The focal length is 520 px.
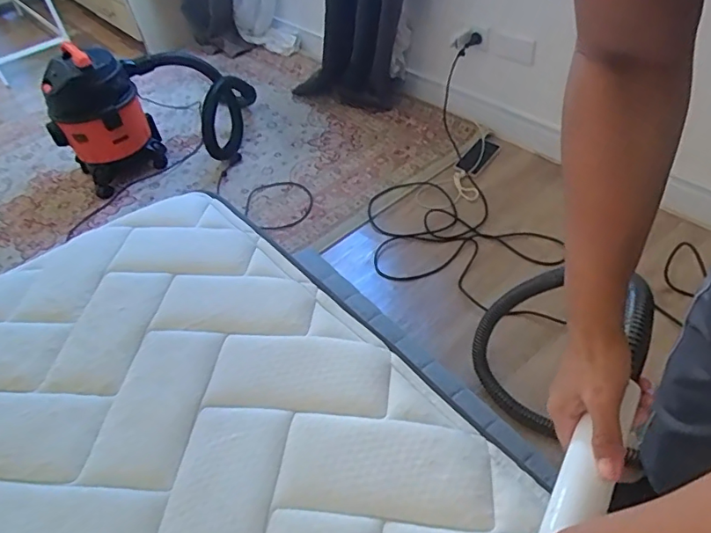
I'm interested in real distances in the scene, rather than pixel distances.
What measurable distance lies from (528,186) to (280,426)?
1126 millimetres

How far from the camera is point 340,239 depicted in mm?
1404

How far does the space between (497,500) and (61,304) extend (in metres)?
0.607

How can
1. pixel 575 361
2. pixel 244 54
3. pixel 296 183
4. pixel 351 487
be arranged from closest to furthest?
pixel 575 361, pixel 351 487, pixel 296 183, pixel 244 54

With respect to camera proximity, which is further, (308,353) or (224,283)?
(224,283)

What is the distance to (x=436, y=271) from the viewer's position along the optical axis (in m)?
1.289

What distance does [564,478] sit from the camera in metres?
0.416

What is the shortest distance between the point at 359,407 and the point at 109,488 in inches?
10.46

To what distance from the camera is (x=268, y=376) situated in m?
0.595

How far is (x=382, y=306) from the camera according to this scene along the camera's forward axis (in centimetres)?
122.6

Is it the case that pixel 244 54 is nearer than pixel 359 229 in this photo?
No

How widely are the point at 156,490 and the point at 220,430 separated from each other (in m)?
0.081

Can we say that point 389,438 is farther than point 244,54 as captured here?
No

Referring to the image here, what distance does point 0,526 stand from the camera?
50.6cm

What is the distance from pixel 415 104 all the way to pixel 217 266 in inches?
51.24

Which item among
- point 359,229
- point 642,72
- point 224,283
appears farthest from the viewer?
point 359,229

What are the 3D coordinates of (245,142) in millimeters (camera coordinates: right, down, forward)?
(-377, -425, 1779)

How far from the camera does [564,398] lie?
1.431 feet

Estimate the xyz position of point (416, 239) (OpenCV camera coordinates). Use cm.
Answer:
(16.2, -7.1, 136.6)

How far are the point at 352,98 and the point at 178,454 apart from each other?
5.172 feet

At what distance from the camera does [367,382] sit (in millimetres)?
583

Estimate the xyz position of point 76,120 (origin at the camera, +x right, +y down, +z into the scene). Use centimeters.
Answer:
(-81.5, -42.9, 151.4)

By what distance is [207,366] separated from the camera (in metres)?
0.616
